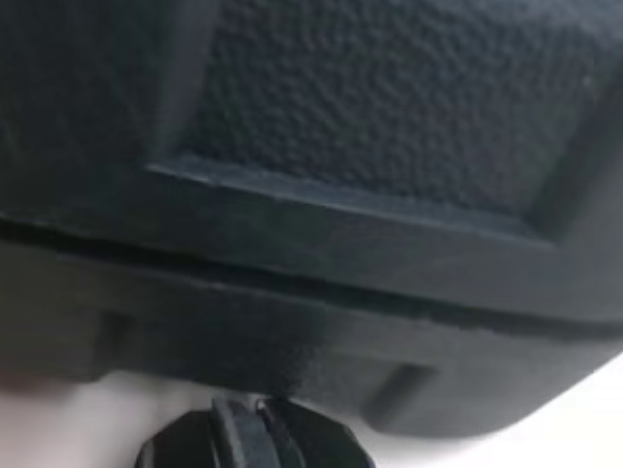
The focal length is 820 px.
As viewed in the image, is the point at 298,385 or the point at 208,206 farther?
the point at 298,385

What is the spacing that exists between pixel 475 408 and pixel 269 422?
0.103 ft

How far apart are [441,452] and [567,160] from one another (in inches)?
1.79

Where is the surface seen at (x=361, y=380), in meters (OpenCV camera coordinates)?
(0.005, 0.016, 0.088)

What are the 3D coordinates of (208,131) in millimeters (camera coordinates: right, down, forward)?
(-8, -7, 62)

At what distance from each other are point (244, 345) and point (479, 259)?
2.4 cm

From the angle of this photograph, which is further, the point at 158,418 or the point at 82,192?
the point at 158,418

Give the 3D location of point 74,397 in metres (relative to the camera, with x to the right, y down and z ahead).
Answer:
(-0.028, 0.019, 0.092)

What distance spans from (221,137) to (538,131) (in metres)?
0.02

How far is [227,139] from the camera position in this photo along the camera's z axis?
62mm

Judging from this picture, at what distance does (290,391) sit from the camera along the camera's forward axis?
0.295ft

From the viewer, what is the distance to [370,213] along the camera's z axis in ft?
0.22

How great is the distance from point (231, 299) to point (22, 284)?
0.02m

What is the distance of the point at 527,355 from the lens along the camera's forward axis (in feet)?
0.27

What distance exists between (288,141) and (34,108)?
1.9 cm

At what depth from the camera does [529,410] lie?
9.8 centimetres

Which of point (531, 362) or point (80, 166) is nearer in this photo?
point (80, 166)

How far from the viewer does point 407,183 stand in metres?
0.07

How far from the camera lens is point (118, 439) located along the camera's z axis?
0.297ft

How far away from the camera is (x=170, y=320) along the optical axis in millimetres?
76

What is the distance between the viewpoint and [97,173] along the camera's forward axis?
6.1cm
